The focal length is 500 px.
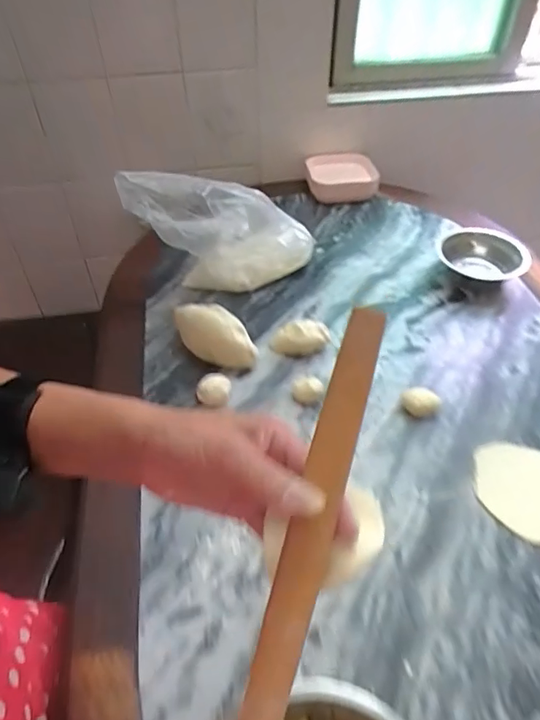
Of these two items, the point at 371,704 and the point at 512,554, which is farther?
the point at 512,554

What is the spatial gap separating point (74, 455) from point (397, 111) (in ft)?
4.009

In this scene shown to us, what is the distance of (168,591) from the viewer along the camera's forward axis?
21.00 inches

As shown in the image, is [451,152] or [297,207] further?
[451,152]

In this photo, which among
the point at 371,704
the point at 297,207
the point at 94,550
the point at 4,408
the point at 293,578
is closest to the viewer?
the point at 293,578

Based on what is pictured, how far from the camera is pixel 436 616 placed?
20.24 inches

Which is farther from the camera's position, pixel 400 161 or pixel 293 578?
pixel 400 161

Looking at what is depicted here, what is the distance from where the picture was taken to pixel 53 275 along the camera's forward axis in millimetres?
1389

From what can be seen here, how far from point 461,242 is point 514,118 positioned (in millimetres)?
642

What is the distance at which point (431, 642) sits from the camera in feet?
1.628

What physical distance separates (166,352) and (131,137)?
0.623m

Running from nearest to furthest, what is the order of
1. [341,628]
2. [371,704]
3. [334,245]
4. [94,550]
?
[371,704]
[341,628]
[94,550]
[334,245]

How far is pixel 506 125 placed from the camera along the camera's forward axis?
4.433 feet

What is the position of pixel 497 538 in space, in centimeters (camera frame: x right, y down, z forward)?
(26.1, 20.5, 57.4)

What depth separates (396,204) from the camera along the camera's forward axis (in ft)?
3.748

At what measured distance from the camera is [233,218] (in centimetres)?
79.2

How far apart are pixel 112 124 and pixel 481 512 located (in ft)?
3.476

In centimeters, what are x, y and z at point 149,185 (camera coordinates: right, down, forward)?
(-19.5, -28.4, 81.0)

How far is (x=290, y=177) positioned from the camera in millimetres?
1288

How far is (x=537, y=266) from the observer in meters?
0.909

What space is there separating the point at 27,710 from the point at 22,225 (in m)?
1.129

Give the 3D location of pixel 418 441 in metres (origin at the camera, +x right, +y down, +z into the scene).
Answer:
(0.199, 0.109, 0.670)

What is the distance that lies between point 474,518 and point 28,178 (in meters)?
1.144
